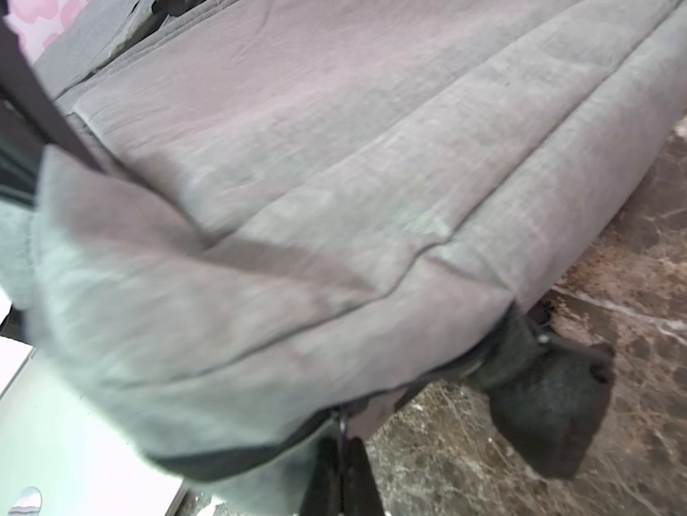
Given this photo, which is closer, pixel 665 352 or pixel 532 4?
pixel 665 352

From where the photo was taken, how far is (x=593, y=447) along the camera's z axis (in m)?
0.163

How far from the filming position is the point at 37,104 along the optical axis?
105 millimetres

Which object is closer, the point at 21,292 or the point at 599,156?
the point at 599,156

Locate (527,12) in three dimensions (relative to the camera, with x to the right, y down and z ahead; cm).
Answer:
(9.5, -11.8, 18.5)

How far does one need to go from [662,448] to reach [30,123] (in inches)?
10.25

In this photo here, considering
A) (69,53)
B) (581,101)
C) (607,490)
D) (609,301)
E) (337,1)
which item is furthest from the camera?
(69,53)

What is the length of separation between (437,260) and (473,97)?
6.6 centimetres

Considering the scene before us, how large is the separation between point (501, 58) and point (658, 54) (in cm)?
5.7

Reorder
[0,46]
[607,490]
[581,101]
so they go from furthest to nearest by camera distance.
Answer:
[607,490]
[581,101]
[0,46]

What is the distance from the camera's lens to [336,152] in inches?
4.56

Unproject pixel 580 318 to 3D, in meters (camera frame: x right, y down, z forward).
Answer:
(0.122, 0.029, 0.187)

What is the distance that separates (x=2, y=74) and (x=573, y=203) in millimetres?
169

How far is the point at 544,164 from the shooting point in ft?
0.352

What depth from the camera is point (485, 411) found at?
0.604 feet

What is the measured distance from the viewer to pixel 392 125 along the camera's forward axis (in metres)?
0.122

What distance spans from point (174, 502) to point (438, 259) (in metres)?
0.218

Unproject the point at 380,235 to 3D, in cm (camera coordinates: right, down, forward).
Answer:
(1.0, -0.6, 9.4)

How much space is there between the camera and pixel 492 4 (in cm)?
20.7

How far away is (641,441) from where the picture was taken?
0.159m

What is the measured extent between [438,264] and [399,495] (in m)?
0.142

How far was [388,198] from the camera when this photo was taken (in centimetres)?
10.0

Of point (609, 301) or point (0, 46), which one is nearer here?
point (0, 46)
